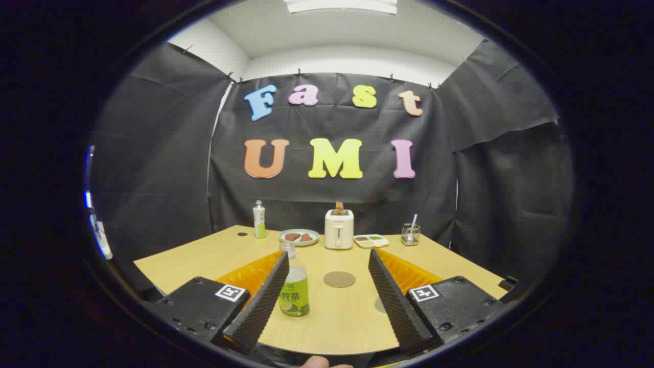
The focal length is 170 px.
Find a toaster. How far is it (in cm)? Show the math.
Location: (339, 229)
Edge pixels: (325, 229), (353, 229)
Apparent size = 353 - 325 = 28 px
Physical size ≈ 11.5 cm
Distance = focal length × physical size / apparent size = 170 × 11.5 / 28 = 69.8 cm
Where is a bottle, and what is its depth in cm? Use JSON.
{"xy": [294, 286], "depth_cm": 20.1}
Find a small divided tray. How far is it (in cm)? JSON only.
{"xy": [372, 240], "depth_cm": 70.4}
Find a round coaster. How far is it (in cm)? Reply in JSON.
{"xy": [339, 279], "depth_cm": 39.8}
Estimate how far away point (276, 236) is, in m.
0.773
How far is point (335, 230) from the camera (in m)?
0.646
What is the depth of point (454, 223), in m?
0.914
